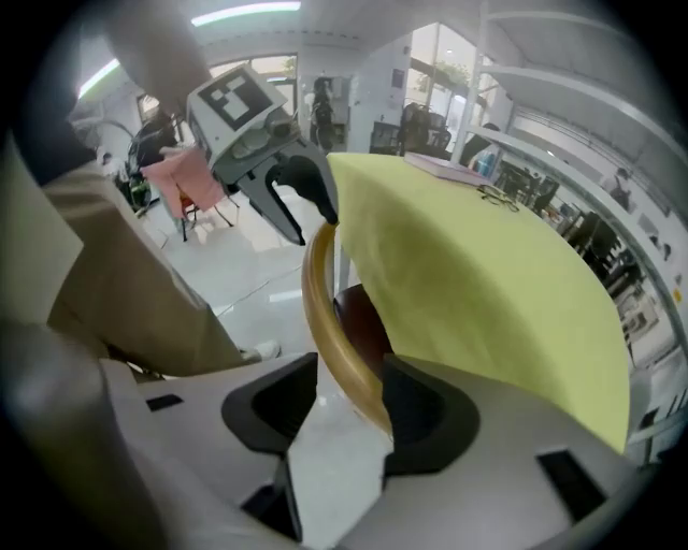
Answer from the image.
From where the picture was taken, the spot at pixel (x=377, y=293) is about 12.3 inches away.
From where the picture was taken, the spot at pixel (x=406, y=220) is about 7.7 inches away.
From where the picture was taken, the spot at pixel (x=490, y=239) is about 6.2 inches away.
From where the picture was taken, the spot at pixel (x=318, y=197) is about 7.7 inches away.
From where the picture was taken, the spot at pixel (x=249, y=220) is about 62.0 inches away.
